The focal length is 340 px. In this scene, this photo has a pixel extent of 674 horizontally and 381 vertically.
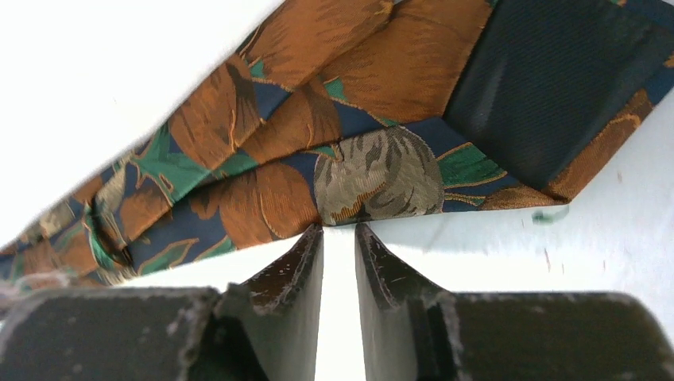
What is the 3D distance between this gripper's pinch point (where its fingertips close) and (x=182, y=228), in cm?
8.3

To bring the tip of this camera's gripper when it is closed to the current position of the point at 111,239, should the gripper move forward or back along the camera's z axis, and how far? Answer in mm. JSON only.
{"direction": "forward", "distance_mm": 41}

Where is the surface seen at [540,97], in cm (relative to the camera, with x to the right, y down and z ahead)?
(6.5, -3.0, 11.0)

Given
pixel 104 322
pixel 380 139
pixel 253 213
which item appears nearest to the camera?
pixel 104 322

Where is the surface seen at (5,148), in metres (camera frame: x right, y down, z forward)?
(-0.208, -0.027, 0.210)

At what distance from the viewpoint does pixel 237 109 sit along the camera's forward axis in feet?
0.452

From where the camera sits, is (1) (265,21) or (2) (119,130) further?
(2) (119,130)

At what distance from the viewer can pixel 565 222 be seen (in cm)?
12.3

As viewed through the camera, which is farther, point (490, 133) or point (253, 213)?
point (253, 213)

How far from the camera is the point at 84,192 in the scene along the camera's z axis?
19.4cm

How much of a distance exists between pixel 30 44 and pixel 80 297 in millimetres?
211

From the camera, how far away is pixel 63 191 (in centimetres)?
20.7

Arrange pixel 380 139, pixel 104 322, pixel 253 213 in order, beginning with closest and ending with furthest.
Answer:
pixel 104 322, pixel 380 139, pixel 253 213

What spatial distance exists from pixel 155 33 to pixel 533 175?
0.165 metres

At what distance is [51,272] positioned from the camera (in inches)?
8.68

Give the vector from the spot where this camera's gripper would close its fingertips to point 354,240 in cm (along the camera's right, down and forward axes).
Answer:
(0.7, 0.4, 0.4)

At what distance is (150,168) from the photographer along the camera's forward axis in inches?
6.43

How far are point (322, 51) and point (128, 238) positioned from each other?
14.5 cm

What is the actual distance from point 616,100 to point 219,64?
0.142 meters

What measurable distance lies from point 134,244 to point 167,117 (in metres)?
0.076

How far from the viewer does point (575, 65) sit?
0.105m

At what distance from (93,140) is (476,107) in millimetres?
193

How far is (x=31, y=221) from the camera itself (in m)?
0.228

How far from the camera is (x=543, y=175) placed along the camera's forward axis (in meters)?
0.117

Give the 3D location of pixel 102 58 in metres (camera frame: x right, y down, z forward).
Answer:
(-0.115, -0.064, 0.164)

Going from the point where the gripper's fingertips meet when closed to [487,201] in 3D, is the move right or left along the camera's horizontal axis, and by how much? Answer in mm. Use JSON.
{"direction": "right", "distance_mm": 55}

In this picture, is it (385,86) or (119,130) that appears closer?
(385,86)
